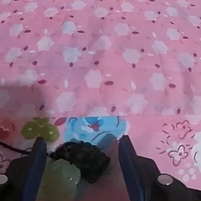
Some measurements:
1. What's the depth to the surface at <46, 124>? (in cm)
It's roughly 14.2 centimeters from the lens.
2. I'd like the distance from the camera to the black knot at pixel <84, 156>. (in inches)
I'd say 4.8 inches.
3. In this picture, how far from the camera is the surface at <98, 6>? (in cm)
The surface at <98, 6> sits about 20.5 centimeters away.
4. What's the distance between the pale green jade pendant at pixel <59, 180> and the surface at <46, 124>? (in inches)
Looks like 1.7 inches.
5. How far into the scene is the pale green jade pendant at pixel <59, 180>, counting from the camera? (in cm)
About 11.8 centimeters from the camera.
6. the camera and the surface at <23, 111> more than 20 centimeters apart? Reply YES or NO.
NO
